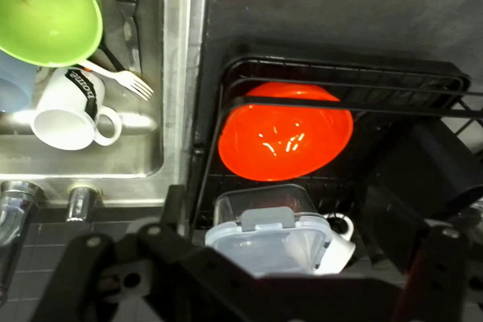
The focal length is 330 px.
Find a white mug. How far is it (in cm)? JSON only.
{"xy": [70, 111], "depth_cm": 45.0}
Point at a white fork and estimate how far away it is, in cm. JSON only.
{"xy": [123, 76], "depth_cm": 52.3}
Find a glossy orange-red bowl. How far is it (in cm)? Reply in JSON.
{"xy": [280, 141], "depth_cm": 38.4}
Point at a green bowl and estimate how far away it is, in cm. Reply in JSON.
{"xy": [46, 32], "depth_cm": 41.8}
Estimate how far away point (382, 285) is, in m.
0.091
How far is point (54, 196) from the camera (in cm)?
55.4
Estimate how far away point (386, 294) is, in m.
0.087
